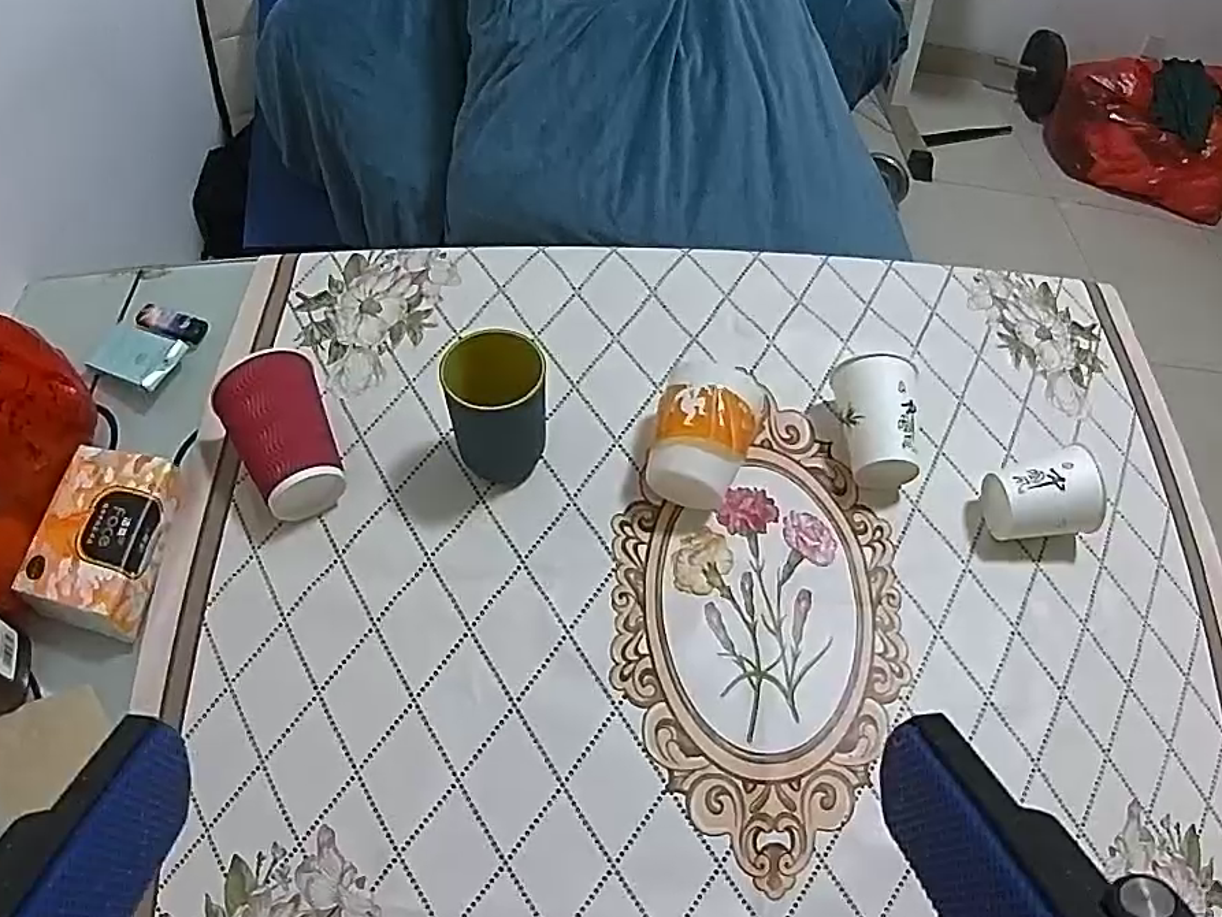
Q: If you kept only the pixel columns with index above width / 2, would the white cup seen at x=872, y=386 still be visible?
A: yes
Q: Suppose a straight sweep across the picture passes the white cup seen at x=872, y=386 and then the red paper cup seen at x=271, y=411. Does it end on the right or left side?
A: left
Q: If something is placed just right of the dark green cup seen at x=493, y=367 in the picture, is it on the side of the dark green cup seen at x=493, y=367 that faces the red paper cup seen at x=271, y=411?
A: no
